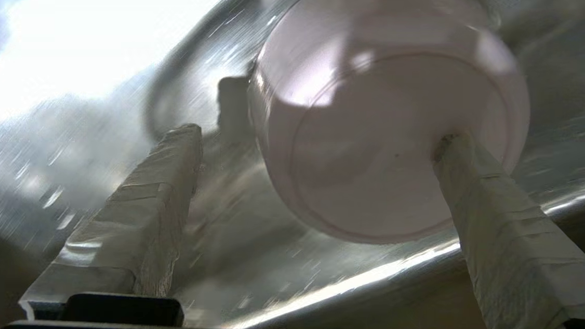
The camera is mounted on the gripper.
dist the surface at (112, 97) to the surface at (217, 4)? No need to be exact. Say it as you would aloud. seven centimetres
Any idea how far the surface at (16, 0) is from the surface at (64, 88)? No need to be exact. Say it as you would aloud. four centimetres
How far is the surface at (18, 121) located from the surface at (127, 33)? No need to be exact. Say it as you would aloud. seven centimetres
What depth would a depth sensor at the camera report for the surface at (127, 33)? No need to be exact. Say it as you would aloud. fourteen centimetres
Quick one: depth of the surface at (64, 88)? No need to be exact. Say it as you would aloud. fifteen centimetres
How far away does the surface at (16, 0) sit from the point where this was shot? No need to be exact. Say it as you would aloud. thirteen centimetres
